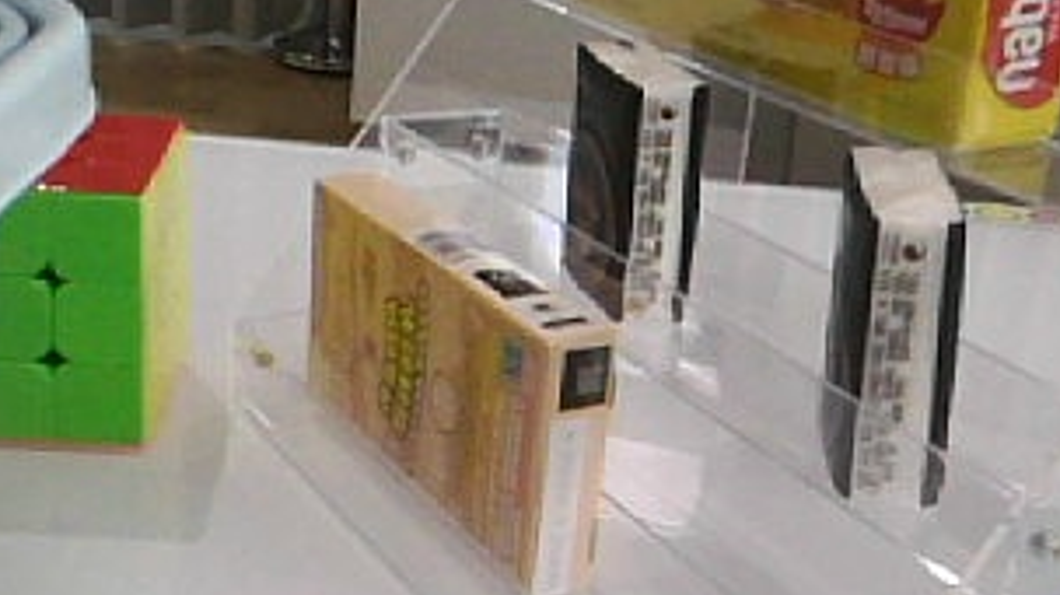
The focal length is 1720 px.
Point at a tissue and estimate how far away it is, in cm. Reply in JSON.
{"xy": [897, 330], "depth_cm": 40.1}
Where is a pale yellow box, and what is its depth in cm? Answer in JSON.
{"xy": [463, 386], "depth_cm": 51.3}
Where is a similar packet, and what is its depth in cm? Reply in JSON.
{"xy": [634, 173], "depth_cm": 49.6}
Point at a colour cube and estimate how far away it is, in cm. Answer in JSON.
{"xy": [78, 278], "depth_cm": 55.1}
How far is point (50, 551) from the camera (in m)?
0.518
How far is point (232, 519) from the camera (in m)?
0.544
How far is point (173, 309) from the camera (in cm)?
61.2
